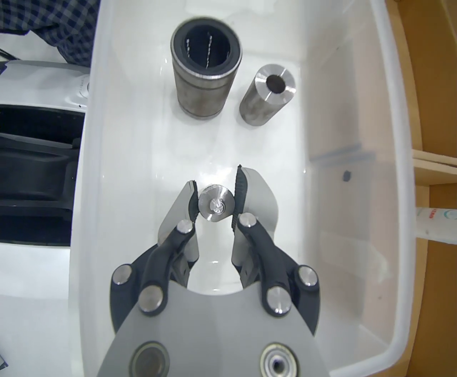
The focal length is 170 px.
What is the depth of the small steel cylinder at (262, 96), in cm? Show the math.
Real span: about 6.2 cm
Endpoints: (242, 117), (288, 71)
Apparent span = sqrt((288 - 242)^2 + (117 - 71)^2) = 65 px
Distance = focal length * real span / apparent span = 170 * 6.2 / 65 = 16.2 cm
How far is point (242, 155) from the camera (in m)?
0.192
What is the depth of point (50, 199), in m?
0.431
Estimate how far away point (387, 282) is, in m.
0.108
